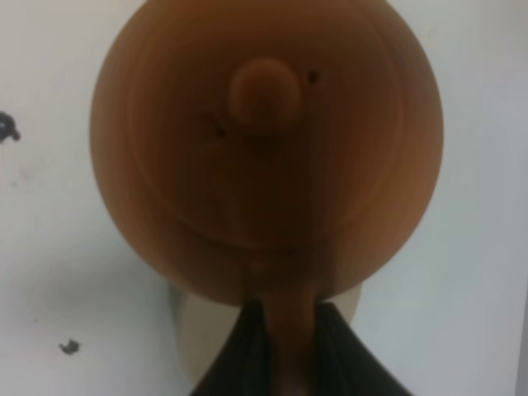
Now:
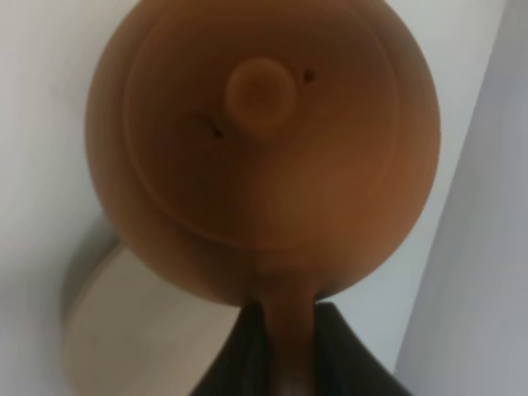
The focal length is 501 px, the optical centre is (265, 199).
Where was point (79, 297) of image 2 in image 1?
[184, 297]
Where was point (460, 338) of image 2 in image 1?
out of view
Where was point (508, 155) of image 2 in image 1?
out of view
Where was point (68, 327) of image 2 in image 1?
[180, 326]
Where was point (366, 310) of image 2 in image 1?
[477, 275]
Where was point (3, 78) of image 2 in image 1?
[80, 113]
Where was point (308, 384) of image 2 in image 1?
on the gripper
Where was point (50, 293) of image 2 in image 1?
[159, 297]
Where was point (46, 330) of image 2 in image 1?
[162, 332]
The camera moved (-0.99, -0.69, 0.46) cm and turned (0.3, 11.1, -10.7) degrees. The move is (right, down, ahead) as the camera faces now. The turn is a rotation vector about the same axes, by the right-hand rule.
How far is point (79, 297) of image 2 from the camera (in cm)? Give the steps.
Same point in image 1: (184, 297)
Lens distortion: small
With the camera's turn undone = (184, 297) rotated by (-0.3, -11.1, 10.7) degrees = (62, 278)
Disparity in y = 278 - 297 = -19 px
Pixels from centre = 278 - 199 = 79 px
Depth = (focal length × move down - pixels from centre × move ahead) / disparity = (501 × (-0.69) - 79 × 0.46) / (-19) = (-345.69 - 36.34) / (-19) = -382.03 / (-19) = 20.1 cm
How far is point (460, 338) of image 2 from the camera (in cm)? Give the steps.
Same point in image 1: out of view, so can't triangulate
Estimated depth ≈ 45.6 cm
